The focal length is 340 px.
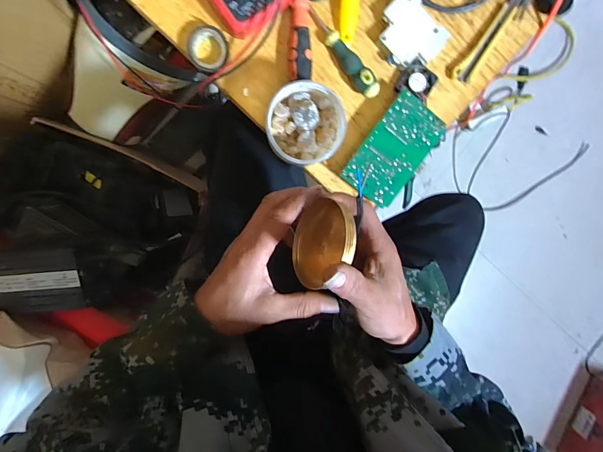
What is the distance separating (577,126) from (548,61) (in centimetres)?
24.5

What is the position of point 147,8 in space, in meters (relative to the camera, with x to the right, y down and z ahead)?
(-0.170, -0.241, 0.376)

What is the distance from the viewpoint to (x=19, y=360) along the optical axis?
0.560 metres

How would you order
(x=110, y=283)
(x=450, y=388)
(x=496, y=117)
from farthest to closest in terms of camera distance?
(x=496, y=117) > (x=110, y=283) > (x=450, y=388)

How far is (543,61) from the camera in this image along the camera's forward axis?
976 millimetres

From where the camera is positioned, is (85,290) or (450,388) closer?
(450,388)

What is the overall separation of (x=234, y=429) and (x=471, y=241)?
0.580 metres

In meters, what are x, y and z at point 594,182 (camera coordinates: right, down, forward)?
(0.929, -0.139, 1.081)

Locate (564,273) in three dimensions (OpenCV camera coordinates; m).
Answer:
(0.851, 0.153, 1.103)

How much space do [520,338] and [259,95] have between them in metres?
1.217

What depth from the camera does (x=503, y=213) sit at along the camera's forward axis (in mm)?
1071

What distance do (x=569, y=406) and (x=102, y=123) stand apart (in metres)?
1.549

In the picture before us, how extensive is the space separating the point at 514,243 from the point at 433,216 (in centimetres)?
66.5

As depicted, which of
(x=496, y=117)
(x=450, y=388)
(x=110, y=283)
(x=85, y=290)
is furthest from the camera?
(x=496, y=117)

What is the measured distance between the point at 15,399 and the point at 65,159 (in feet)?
1.429

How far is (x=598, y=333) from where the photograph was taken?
3.633 ft

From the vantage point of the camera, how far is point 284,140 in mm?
397

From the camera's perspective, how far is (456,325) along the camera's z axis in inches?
48.54

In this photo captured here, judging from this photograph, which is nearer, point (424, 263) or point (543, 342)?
point (424, 263)

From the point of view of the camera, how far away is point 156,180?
76.7 cm

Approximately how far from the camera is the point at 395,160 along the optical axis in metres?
0.396

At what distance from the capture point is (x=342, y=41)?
0.394m

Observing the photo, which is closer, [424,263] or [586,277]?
[424,263]
